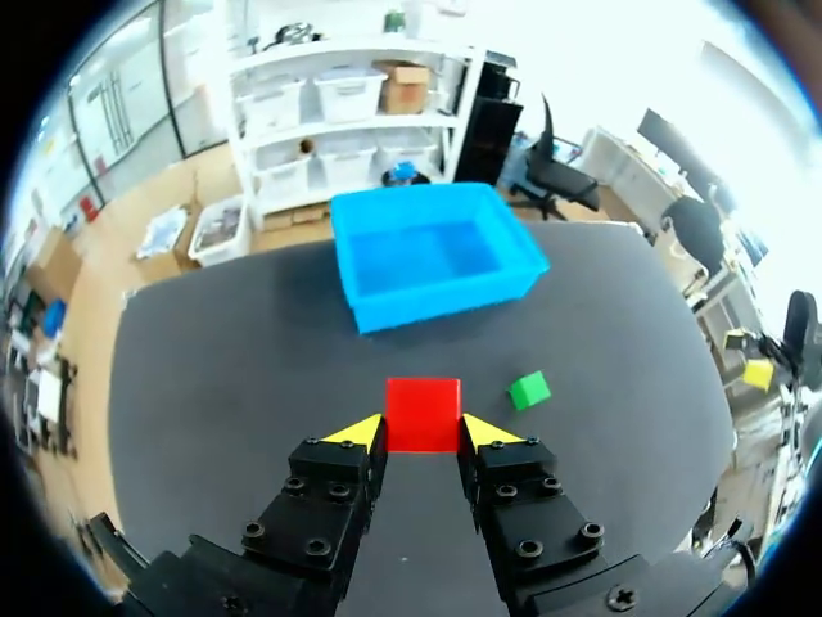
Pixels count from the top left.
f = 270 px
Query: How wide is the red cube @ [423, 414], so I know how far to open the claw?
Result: ~3cm
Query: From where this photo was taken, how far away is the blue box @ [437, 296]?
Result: ~28cm
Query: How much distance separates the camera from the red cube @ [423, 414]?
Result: ~11cm
